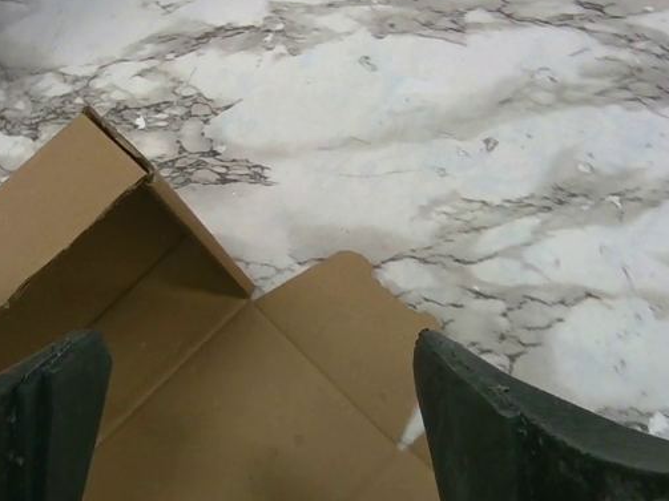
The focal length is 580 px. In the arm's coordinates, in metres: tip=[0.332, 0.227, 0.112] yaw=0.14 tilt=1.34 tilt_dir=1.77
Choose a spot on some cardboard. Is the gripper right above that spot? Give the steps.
Cardboard: pixel (257, 487)
Going straight down, the gripper lands at: (327, 420)
Error right in the image ≈ -0.030 m
Error up in the image ≈ -0.025 m
Image right, in the arm's axes = (cos(yaw), sin(yaw)) = (cos(0.14), sin(0.14)) = (0.990, 0.140)
Image up, in the arm's axes = (-sin(yaw), cos(yaw)) = (-0.140, 0.990)
Move = error right × image right + error up × image up = -0.030 × (0.990, 0.140) + (-0.025) × (-0.140, 0.990) = (-0.026, -0.029) m
Target = tip + move = (0.332, 0.227) + (-0.026, -0.029) = (0.306, 0.198) m
Length of the move = √((-0.026)² + (-0.029)²) = 0.039 m
Lined up (within 0.02 m)? 0.039 ≥ 0.02, so no
